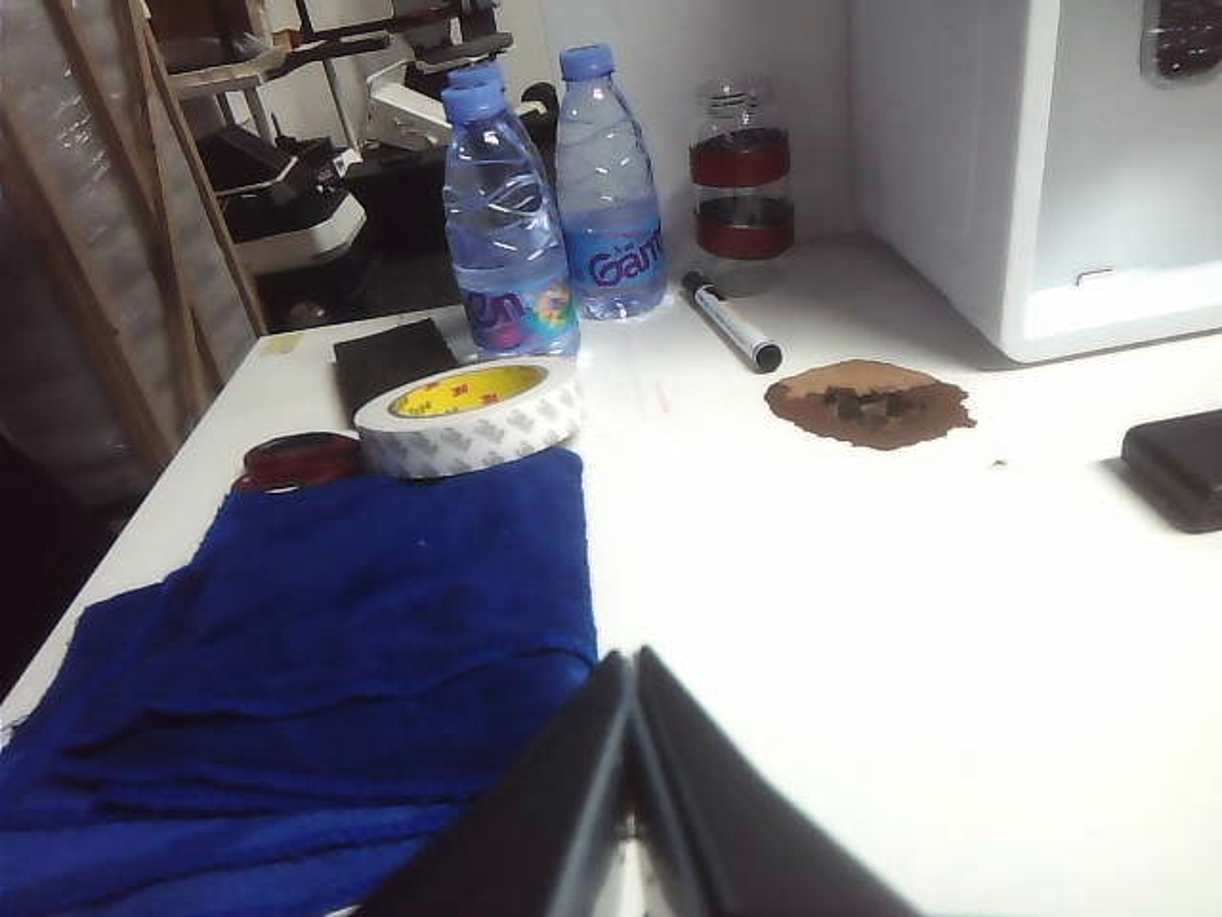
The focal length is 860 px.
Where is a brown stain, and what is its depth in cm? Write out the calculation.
Location: (863, 402)
Opposite edges: (774, 384), (974, 424)
Apparent size = sqrt((974 - 774)^2 + (424 - 384)^2) = 204 px
True size: about 10.8 cm
Distance from the camera = focal length * true size / apparent size = 860 * 10.8 / 204 = 45.5 cm
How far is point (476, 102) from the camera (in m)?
0.487
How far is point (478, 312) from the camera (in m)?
0.534
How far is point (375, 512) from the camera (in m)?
0.409
